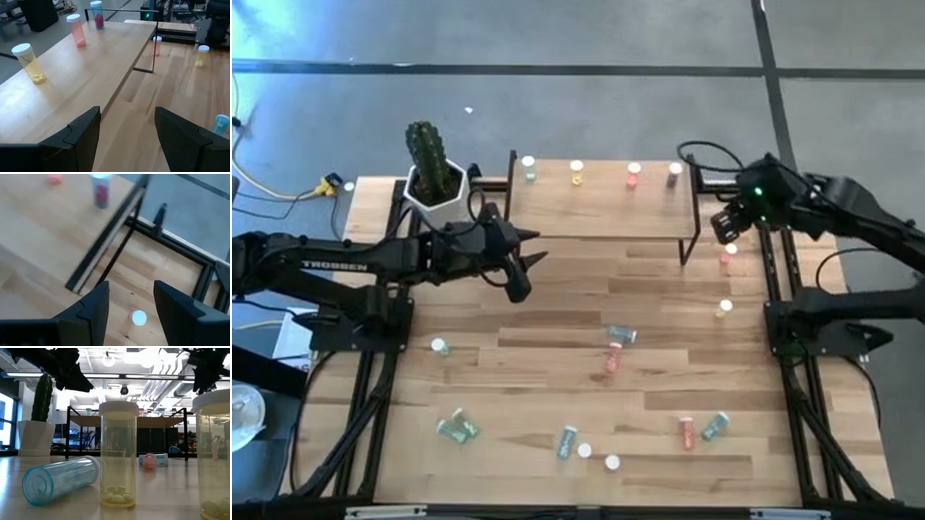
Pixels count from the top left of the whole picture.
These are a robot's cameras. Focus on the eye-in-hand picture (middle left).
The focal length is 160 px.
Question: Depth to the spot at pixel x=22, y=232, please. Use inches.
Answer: I'd say 8.8 in.

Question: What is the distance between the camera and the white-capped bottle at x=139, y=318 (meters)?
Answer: Close to 0.275 m.

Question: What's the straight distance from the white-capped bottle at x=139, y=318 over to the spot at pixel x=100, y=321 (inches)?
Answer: It's about 8.6 in.

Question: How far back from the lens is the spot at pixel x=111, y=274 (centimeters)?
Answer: Depth: 36.0 cm.

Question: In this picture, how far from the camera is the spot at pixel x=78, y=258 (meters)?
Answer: I'd estimate 0.215 m.

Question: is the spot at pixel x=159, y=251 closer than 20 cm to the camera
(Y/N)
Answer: N

